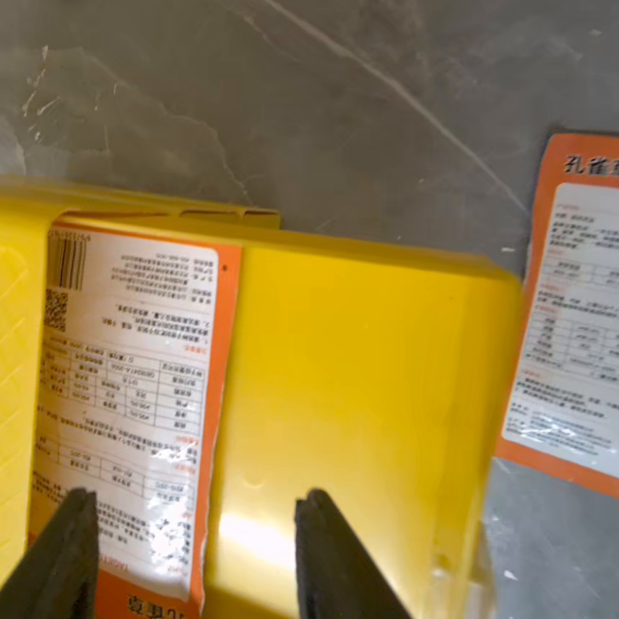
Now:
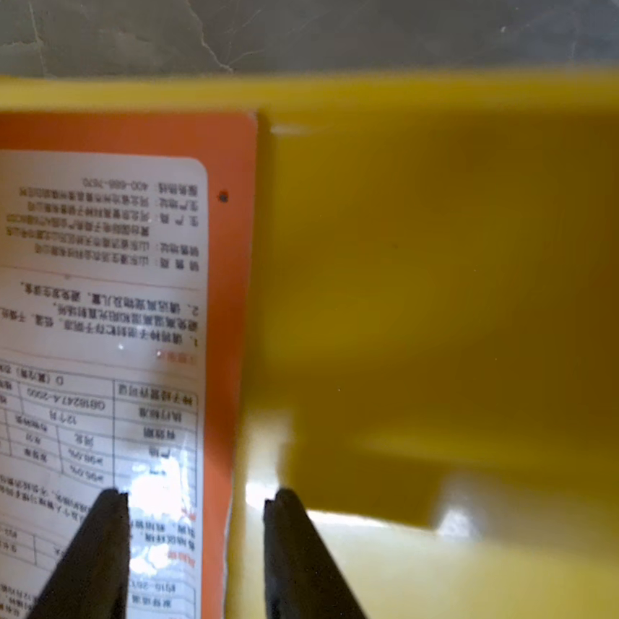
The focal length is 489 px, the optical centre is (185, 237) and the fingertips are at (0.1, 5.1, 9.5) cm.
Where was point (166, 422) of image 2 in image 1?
[186, 386]
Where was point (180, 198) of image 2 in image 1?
[204, 267]
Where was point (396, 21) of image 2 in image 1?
[354, 167]
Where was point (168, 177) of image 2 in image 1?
[199, 256]
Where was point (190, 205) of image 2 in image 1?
[209, 271]
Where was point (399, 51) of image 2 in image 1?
[355, 186]
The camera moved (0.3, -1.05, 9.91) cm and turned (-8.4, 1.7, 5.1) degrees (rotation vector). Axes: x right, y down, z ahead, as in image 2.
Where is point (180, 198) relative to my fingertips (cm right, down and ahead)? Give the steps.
In image 1: (204, 267)
Lens distortion: small
Without the rotation = (204, 267) rotated by (8.4, -1.7, -5.1) degrees = (189, 194)
Parallax in x = 189 - 180 = 9 px, too small to triangulate
Estimated depth ≈ 8.1 cm
Right of the camera = (x - centre x) × depth / focal length = (180 - 185) × 8.1 / 489 = -0.1 cm
Down from the camera = (y - centre y) × depth / focal length = (198 - 237) × 8.1 / 489 = -0.6 cm
From the fingertips = (right, down, depth) - fingertips = (-0.1, -0.6, 8.1) - (0.1, 5.1, 9.5) = (-0.2, -5.7, -1.4) cm
Would the fingertips close on that exact spot? no
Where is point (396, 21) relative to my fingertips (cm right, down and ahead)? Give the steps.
In image 1: (354, 167)
Lens distortion: small
Without the rotation = (354, 167) rotated by (8.4, -1.7, -5.1) degrees = (333, 78)
Parallax in x = 333 - 396 = -63 px
Pixels from centre = 333 - 185 = 148 px
Depth = (focal length × move right - pixels from centre × move ahead) / parallax = (489 × 0.3 - 148 × 9.91) / (-63) = (146.7 - 1466.68) / (-63) = -1319.98 / (-63) = 21.0 cm
Right of the camera ≈ 9.1 cm
Down from the camera ≈ -8.7 cm
From the fingertips = (right, down, depth) - fingertips = (9.1, -8.7, 21.0) - (0.1, 5.1, 9.5) = (9.0, -13.8, 11.5) cm
Would the fingertips close on that exact spot? no
